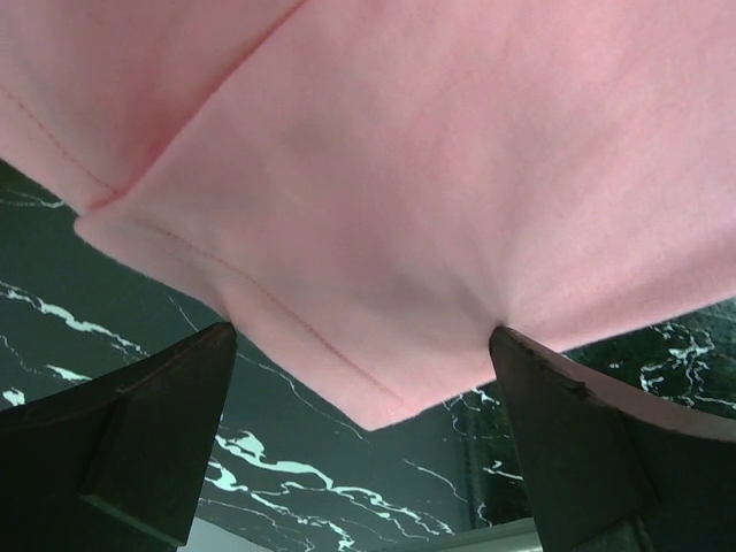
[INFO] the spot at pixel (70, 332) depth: 0.171 m
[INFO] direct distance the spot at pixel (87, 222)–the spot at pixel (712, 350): 0.203 m
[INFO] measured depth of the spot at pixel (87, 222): 0.125 m
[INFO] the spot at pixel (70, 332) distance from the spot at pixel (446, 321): 0.143 m
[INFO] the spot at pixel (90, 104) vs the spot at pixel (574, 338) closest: The spot at pixel (90, 104)
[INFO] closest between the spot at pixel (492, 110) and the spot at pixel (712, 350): The spot at pixel (492, 110)
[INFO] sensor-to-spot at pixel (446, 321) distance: 0.136 m
